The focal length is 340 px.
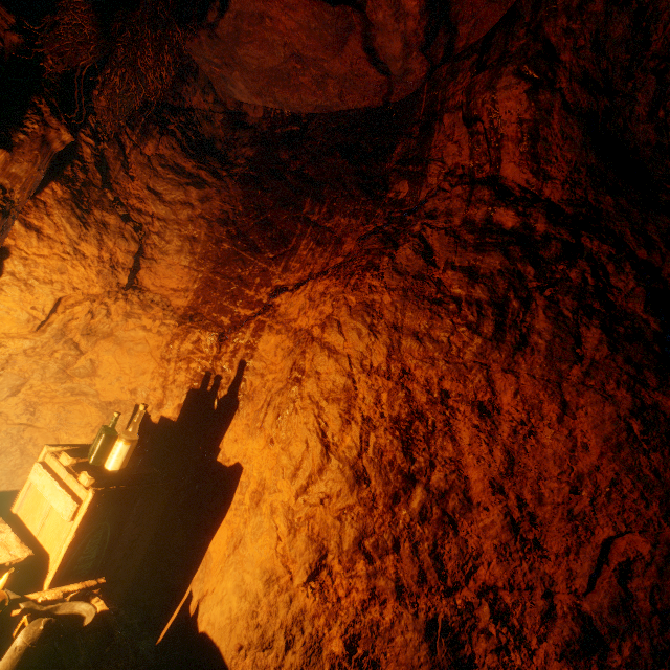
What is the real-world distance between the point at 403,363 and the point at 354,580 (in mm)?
1308

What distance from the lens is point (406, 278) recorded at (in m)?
2.30

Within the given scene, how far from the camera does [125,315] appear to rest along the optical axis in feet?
10.4

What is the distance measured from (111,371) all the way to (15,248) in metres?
1.26

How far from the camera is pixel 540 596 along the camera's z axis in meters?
1.85

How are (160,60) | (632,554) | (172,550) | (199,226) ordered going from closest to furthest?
(632,554)
(160,60)
(172,550)
(199,226)

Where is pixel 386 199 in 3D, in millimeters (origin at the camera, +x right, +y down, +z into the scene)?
(431, -1127, 2785)

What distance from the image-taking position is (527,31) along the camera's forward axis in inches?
73.5

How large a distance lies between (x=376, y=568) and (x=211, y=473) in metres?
1.52

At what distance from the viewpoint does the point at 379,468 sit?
2.07m

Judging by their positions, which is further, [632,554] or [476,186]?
[476,186]

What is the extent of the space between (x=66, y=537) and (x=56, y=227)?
215cm

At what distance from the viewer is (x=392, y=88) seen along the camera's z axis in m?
2.76

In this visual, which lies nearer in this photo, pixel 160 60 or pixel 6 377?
pixel 160 60

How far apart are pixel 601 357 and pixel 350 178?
2.36 meters

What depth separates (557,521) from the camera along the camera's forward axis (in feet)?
6.04

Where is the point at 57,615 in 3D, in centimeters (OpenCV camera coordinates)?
(-137, 138, 165)

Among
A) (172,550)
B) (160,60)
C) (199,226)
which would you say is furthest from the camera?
(199,226)

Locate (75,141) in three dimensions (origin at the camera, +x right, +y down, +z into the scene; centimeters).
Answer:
(-202, -151, 261)

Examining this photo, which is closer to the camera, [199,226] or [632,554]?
[632,554]

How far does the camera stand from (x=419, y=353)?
85.0 inches

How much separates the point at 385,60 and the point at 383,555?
3.41 metres

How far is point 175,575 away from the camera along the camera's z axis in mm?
2562
